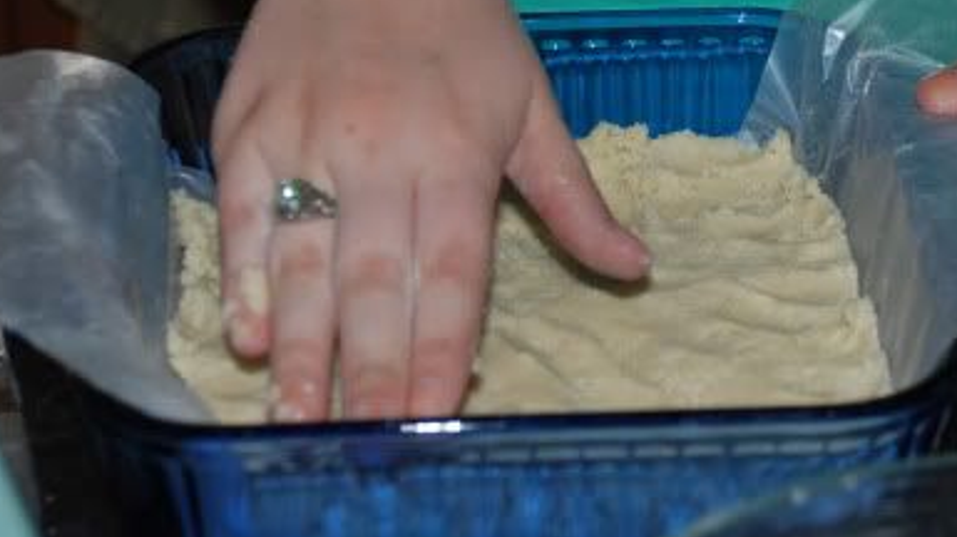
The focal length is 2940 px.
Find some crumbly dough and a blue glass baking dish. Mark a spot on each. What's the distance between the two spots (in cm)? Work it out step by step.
Crumbly dough: at (615, 336), depth: about 82.2 cm
Blue glass baking dish: at (518, 451), depth: about 70.0 cm
Offset across the image: about 3.0 cm
Depth offset = 82.2 - 70.0 = 12.2 cm
Distance = sqrt(offset across the image^2 + depth offset^2) = sqrt(3.0^2 + 12.2^2) = 12.6 cm
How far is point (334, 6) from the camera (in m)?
0.792
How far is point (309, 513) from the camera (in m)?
0.712
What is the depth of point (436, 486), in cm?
70.6
